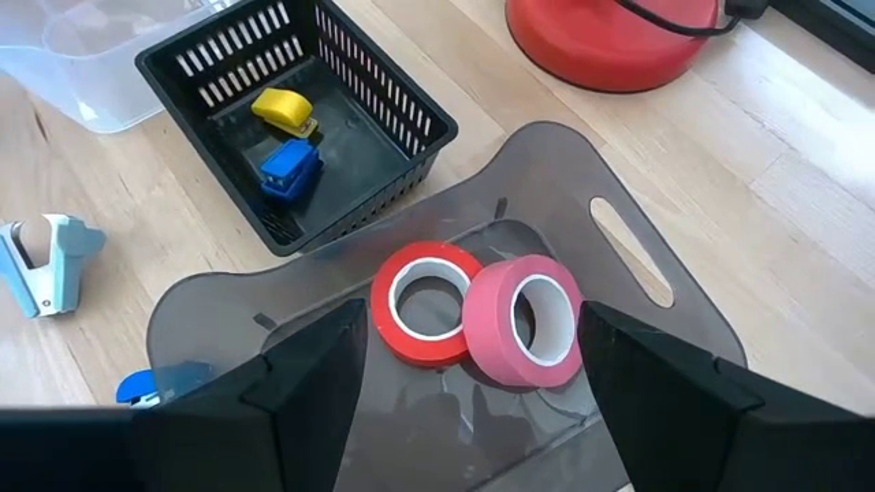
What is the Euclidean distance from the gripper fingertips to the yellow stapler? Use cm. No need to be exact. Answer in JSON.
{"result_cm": 22}

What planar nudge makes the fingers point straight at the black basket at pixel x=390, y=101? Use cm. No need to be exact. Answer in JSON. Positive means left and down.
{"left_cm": 4, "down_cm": -4}

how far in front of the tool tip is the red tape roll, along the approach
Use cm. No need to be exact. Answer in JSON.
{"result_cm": 12}

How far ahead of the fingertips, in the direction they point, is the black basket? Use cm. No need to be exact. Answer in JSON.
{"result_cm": 18}

